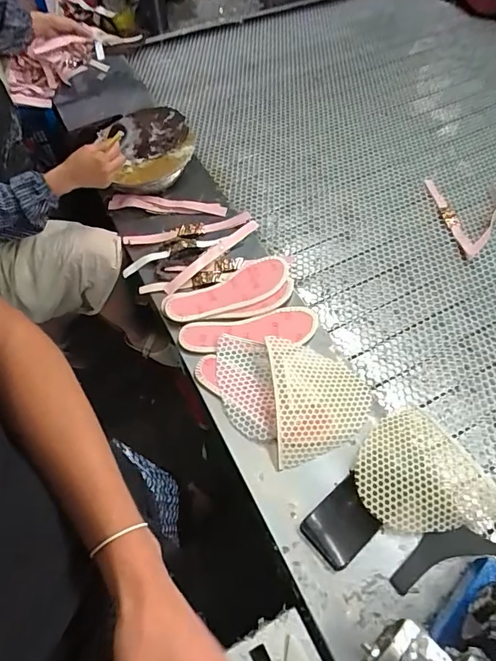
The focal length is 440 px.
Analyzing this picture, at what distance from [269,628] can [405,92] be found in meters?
1.320

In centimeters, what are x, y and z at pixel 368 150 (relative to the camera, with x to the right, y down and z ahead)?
(30.4, -45.5, 110.2)

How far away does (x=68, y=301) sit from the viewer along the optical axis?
0.961 metres

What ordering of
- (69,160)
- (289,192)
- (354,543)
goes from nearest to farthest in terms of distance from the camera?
(354,543)
(69,160)
(289,192)

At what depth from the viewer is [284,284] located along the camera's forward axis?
2.666 feet

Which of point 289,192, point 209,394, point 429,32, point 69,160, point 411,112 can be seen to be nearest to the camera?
point 209,394

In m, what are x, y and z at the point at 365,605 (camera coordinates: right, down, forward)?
(0.152, 0.354, 0.561)

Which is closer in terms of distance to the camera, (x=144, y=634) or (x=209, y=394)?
(x=144, y=634)

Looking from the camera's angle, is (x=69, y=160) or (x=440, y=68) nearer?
(x=69, y=160)

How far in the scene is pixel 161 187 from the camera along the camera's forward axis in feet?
3.158

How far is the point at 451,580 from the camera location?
573 millimetres

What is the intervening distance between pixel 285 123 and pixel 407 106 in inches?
13.95

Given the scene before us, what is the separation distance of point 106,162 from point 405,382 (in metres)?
0.686

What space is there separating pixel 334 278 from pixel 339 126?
0.529 m

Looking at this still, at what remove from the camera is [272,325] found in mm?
783

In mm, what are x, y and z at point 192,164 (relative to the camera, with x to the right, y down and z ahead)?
(-127, -384, 1008)

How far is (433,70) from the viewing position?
126.2cm

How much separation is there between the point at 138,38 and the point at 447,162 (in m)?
0.955

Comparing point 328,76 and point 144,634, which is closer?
point 144,634

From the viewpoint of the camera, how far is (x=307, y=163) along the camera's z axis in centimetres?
108.0

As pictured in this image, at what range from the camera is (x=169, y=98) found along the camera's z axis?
4.217 feet

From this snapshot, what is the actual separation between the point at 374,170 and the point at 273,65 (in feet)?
1.956

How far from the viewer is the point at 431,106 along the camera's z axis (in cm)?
119.2
